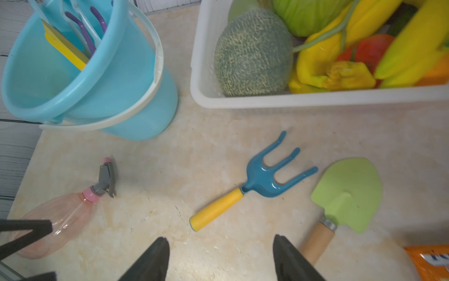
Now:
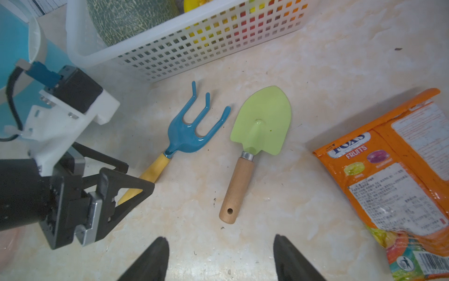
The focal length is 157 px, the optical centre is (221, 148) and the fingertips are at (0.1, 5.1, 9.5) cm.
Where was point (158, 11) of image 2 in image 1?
[282, 73]
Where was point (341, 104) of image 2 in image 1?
[441, 204]
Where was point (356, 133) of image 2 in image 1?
out of view
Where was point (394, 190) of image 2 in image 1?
out of view
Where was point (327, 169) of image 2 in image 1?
[416, 269]
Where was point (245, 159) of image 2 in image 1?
[326, 227]
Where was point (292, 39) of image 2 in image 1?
[396, 117]
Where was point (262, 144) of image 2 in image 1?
[346, 216]
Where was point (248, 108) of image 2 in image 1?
[336, 175]
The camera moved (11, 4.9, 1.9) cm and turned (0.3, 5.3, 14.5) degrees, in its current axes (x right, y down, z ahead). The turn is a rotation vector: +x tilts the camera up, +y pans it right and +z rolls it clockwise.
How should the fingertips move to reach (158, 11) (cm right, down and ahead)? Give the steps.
Same point in image 1: (282, 73)
Lens distortion: small
With the camera's turn undone = (282, 73) rotated by (-0.3, -5.3, -14.5) degrees = (246, 65)
Disparity in x = 246 - 158 = 88 px
Pixels from centre = 246 - 221 = 25 px
Depth = (focal length × move right - pixels from centre × move ahead) / disparity = (157 × 11 - 25 × 1.9) / 88 = (1727 - 47.5) / 88 = 1679.5 / 88 = 19.1 cm
Right of the camera ≈ -7.6 cm
Down from the camera ≈ -15.5 cm
From the fingertips = (right, down, depth) - fingertips = (-7.6, -15.5, 19.1) - (0.1, 5.1, 9.5) = (-7.7, -20.6, 9.6) cm
Between the fingers? no
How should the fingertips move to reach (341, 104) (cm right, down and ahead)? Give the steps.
Same point in image 1: (441, 204)
Lens distortion: small
With the camera's turn undone = (441, 204) rotated by (-0.3, -5.3, -14.5) degrees = (409, 150)
Disparity in x = 409 - 341 = 68 px
Pixels from centre = 409 - 221 = 188 px
Depth = (focal length × move right - pixels from centre × move ahead) / disparity = (157 × 11 - 188 × 1.9) / 68 = (1727 - 357.2) / 68 = 1369.8 / 68 = 20.1 cm
Right of the camera ≈ 15.5 cm
Down from the camera ≈ -5.3 cm
From the fingertips = (right, down, depth) - fingertips = (15.5, -5.3, 20.1) - (0.1, 5.1, 9.5) = (15.4, -10.4, 10.6) cm
Between the fingers? no
